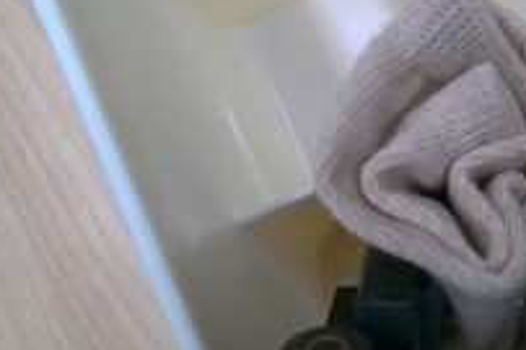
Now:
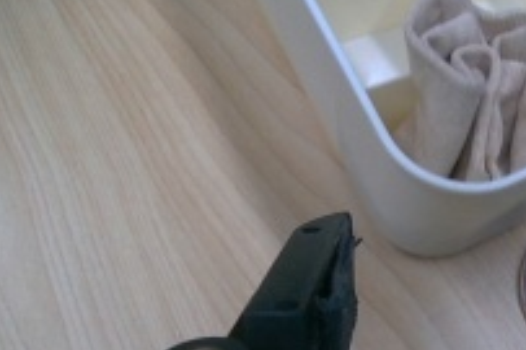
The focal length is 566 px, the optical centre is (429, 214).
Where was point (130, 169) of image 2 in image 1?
[15, 252]
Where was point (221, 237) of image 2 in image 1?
out of view
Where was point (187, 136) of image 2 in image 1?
[89, 190]
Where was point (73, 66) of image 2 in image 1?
out of view
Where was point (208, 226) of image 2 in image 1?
[128, 343]
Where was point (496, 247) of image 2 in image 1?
out of view
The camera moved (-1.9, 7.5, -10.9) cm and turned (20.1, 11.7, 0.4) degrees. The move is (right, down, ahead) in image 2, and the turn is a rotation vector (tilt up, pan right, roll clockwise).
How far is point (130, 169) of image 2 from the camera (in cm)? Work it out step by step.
In image 1: (15, 252)
Lens distortion: small
Corrected for the turn = (15, 252) rotated by (-20.1, -11.7, -0.4) degrees = (-259, 504)
Parallax in x = -259 − 130 = -389 px
Pixels from centre = -259 − 429 = -688 px
Depth = (focal length × move right − pixels from centre × move ahead) / parallax = (566 × (-1.9) − (-688) × (-10.9)) / (-389) = (-1075.4 − 7499.2) / (-389) = -8574.6 / (-389) = 22.0 cm
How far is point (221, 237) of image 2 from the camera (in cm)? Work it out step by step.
In image 1: out of view, so can't triangulate
Depth by eye ≈ 21.5 cm
